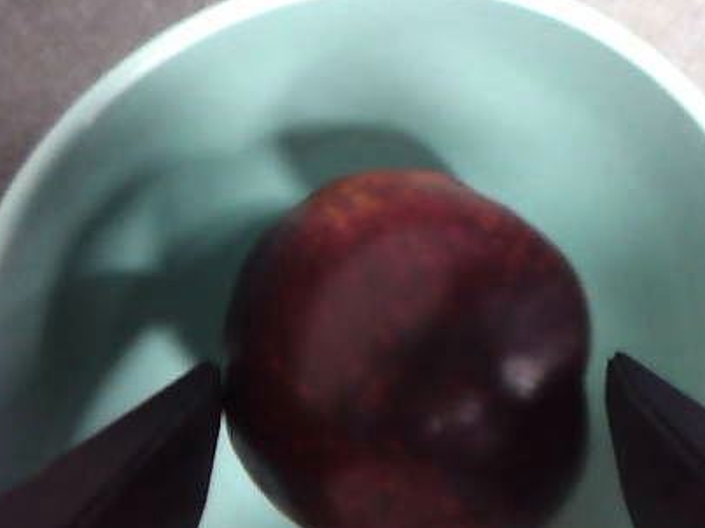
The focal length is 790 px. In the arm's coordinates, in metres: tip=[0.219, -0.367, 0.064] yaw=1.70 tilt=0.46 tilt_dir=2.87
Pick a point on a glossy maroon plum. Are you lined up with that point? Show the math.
Glossy maroon plum: pixel (408, 364)
Where the gripper would land: (423, 380)
Error right in the picture: about -0.006 m
Error up in the picture: about 0.006 m
Picture right, in the arm's axes = (cos(yaw), sin(yaw)) = (cos(1.70), sin(1.70)) = (-0.129, 0.992)
Picture up, in the arm's axes = (-sin(yaw), cos(yaw)) = (-0.992, -0.129)
Move = error right * picture right + error up * picture up = -0.006 * (-0.129, 0.992) + 0.006 * (-0.992, -0.129) = (-0.005, -0.007) m
Target = tip + move = (0.219, -0.367) + (-0.005, -0.007) = (0.214, -0.374) m
Length of the move = sqrt((-0.005)^2 + (-0.007)^2) = 0.009 m
Lined up (within 0.02 m)? 0.009 < 0.02, so yes
